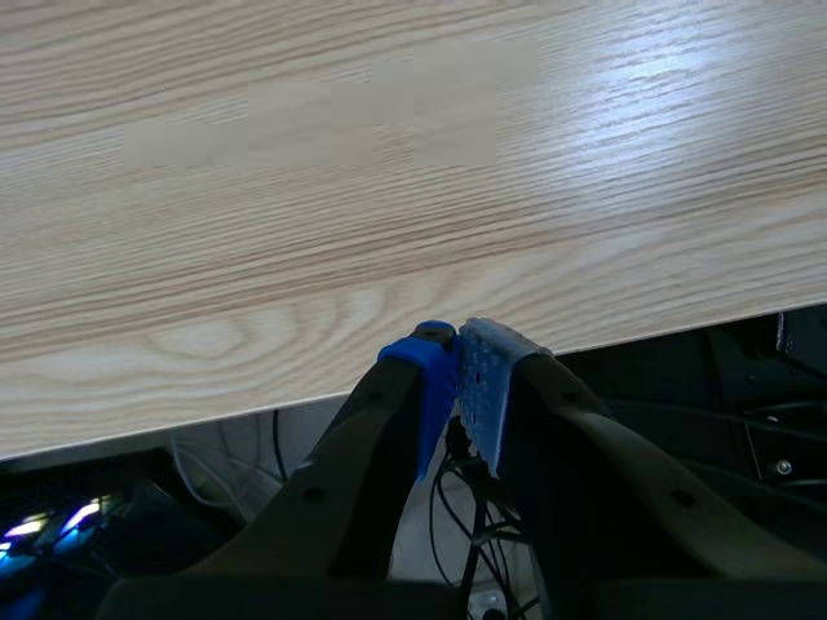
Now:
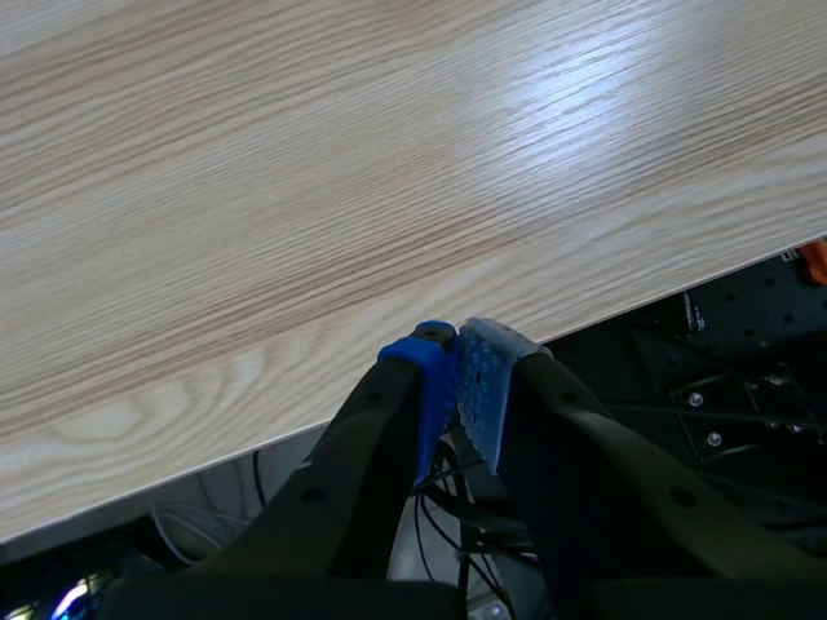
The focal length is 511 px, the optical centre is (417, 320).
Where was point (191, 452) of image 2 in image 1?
[296, 386]
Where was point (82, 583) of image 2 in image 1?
[95, 502]
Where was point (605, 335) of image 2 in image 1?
[682, 342]
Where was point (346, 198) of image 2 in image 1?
[500, 143]
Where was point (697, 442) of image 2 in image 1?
[764, 466]
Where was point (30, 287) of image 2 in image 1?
[146, 188]
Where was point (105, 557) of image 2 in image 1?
[119, 481]
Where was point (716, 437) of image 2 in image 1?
[786, 465]
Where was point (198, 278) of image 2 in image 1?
[326, 204]
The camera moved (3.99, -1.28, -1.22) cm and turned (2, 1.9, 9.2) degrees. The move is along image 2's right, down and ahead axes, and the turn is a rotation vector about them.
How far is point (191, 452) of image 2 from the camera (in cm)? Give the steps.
Same point in image 1: (296, 386)
Lens distortion: small
Corrected for the turn = (296, 386) rotated by (-2, -1.9, -9.2) degrees = (291, 425)
Parallax in x = 291 − 191 = 100 px
Pixels from centre = 291 − 417 = -126 px
Depth = (focal length × move right − pixels from centre × move ahead) ÷ parallax = (511 × 3.99 − (-126) × (-1.22)) ÷ 100 = (2038.89 − 153.72) ÷ 100 = 1885.17 ÷ 100 = 18.9 cm
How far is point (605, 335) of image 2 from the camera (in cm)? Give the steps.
Same point in image 1: (682, 342)
Lens distortion: small
Corrected for the turn = (682, 342) rotated by (-2, -1.9, -9.2) degrees = (663, 319)
Parallax in x = 663 − 605 = 58 px
Pixels from centre = 663 − 417 = 246 px
Depth = (focal length × move right − pixels from centre × move ahead) ÷ parallax = (511 × 3.99 − 246 × (-1.22)) ÷ 58 = (2038.89 − (-300.12)) ÷ 58 = 2339.01 ÷ 58 = 40.3 cm
